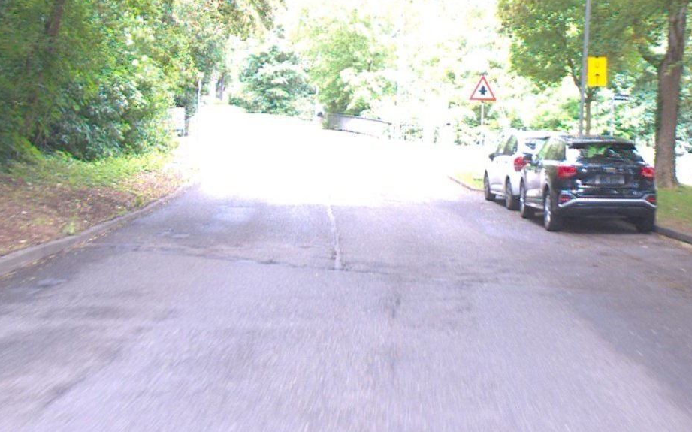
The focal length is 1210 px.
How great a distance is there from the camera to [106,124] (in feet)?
100

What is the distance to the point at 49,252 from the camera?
14.8 m

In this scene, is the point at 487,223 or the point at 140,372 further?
the point at 487,223

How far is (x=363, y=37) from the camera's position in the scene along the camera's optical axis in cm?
7386

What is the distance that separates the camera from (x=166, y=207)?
24.1 metres

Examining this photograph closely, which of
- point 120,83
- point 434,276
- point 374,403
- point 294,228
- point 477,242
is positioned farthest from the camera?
point 120,83

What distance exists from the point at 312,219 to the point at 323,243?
13.2 ft

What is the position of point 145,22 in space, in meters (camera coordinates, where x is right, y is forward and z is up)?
(-5.54, 34.38, 5.15)

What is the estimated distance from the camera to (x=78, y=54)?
27.8 m

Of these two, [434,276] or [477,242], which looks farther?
[477,242]

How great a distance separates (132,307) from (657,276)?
5.90 m

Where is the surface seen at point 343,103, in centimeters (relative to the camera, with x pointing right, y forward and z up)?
(-15, 7996, 707)

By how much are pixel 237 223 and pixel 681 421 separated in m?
14.5

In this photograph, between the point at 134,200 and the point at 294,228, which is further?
the point at 134,200

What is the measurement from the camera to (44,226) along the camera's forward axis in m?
17.1

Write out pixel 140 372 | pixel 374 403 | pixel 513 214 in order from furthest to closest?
pixel 513 214 → pixel 140 372 → pixel 374 403

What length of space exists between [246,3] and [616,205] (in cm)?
2562

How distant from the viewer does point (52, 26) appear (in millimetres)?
26125

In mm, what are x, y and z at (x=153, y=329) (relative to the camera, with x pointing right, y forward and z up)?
(-1498, 9898, -846)

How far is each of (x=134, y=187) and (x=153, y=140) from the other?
28.7ft

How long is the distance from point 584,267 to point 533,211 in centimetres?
771

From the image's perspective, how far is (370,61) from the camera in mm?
73877

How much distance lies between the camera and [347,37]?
76342 millimetres
